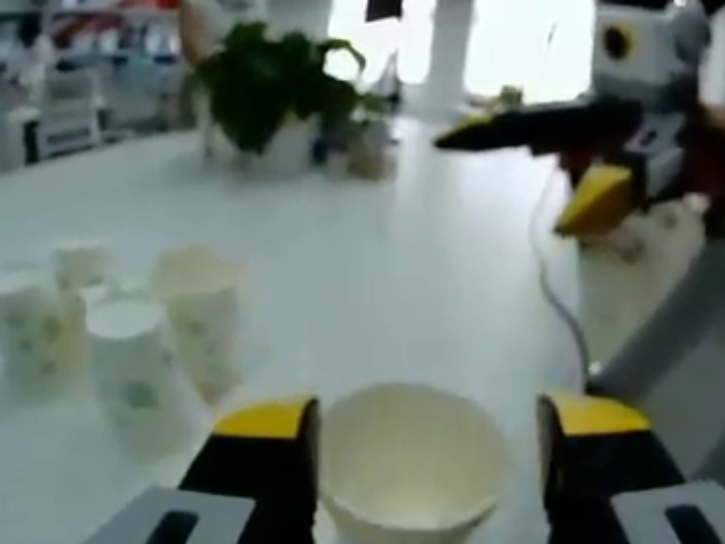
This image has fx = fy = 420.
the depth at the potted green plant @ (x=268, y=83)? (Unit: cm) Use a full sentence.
Looking through the camera, the potted green plant @ (x=268, y=83) is about 65.9 centimeters away.
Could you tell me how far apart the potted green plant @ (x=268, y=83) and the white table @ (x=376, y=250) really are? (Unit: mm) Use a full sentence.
The distance from the potted green plant @ (x=268, y=83) to the white table @ (x=376, y=250) is 379 millimeters.
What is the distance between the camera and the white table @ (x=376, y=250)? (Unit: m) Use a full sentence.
The z-distance from the camera to the white table @ (x=376, y=250) is 0.507 meters.
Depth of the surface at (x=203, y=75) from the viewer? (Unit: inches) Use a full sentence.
The depth of the surface at (x=203, y=75) is 28.4 inches.
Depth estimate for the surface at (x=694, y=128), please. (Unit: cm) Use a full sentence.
The z-distance from the camera to the surface at (x=694, y=128) is 18.8 centimeters.
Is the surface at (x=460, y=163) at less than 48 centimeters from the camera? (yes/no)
no
